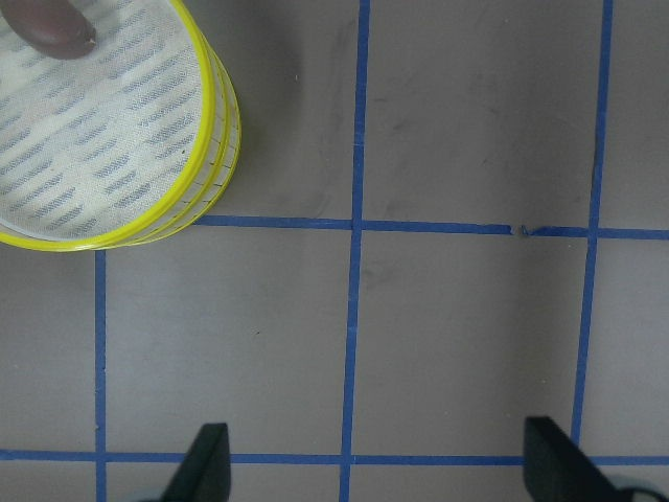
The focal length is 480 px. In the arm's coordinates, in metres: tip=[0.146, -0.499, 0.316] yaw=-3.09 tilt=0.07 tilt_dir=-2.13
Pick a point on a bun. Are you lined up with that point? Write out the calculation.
Bun: pixel (47, 25)
Going straight down, the gripper lands at: (337, 299)
Gap right in the image: about -0.199 m
Gap up in the image: about 0.211 m
Image right, in the arm's axes = (cos(yaw), sin(yaw)) = (cos(-3.09), sin(-3.09)) = (-0.999, -0.052)
Image up, in the arm's axes = (-sin(yaw), cos(yaw)) = (0.052, -0.999)
Move = gap right * image right + gap up * image up = -0.199 * (-0.999, -0.052) + 0.211 * (0.052, -0.999) = (0.210, -0.200) m
Goal = tip + move = (0.146, -0.499) + (0.210, -0.200) = (0.356, -0.699) m
Length of the move = sqrt(0.210^2 + (-0.200)^2) = 0.290 m
Lined up (within 0.02 m)? 0.290 >= 0.02, so no
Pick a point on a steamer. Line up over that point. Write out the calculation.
Steamer: pixel (214, 137)
Going straight down, the gripper lands at: (337, 299)
Gap right in the image: about -0.093 m
Gap up in the image: about 0.138 m
Image right, in the arm's axes = (cos(yaw), sin(yaw)) = (cos(-3.09), sin(-3.09)) = (-0.999, -0.052)
Image up, in the arm's axes = (-sin(yaw), cos(yaw)) = (0.052, -0.999)
Move = gap right * image right + gap up * image up = -0.093 * (-0.999, -0.052) + 0.138 * (0.052, -0.999) = (0.100, -0.133) m
Goal = tip + move = (0.146, -0.499) + (0.100, -0.133) = (0.246, -0.632) m
Length of the move = sqrt(0.100^2 + (-0.133)^2) = 0.166 m
Lined up to begin with (within 0.02 m)? 0.166 >= 0.02, so no
